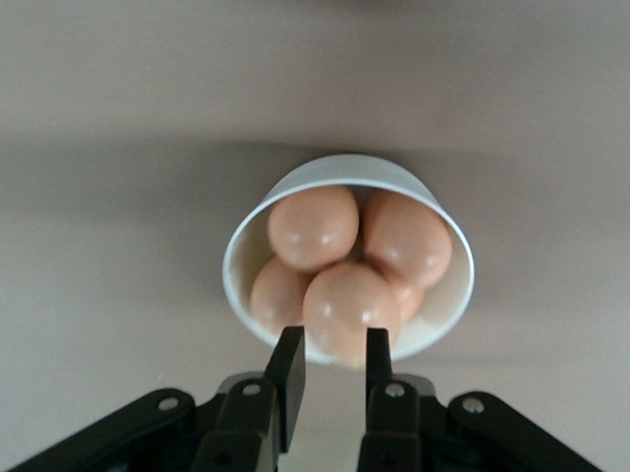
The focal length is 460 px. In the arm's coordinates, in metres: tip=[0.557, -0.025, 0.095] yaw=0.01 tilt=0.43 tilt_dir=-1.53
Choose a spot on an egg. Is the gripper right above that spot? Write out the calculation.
Egg: pixel (313, 225)
Where the gripper would land: (339, 286)
Gap right in the picture ≈ -0.011 m
Gap up in the picture ≈ 0.023 m
Picture right, in the arm's axes = (cos(yaw), sin(yaw)) = (cos(0.01), sin(0.01)) = (1.000, 0.010)
Picture up, in the arm's axes = (-sin(yaw), cos(yaw)) = (-0.010, 1.000)
Move = gap right * picture right + gap up * picture up = -0.011 * (1.000, 0.010) + 0.023 * (-0.010, 1.000) = (-0.011, 0.023) m
New position = tip + move = (0.557, -0.025) + (-0.011, 0.023) = (0.546, -0.002) m
Distance to move = sqrt((-0.011)^2 + 0.023^2) = 0.025 m
Lined up (within 0.02 m)? 0.025 >= 0.02, so no
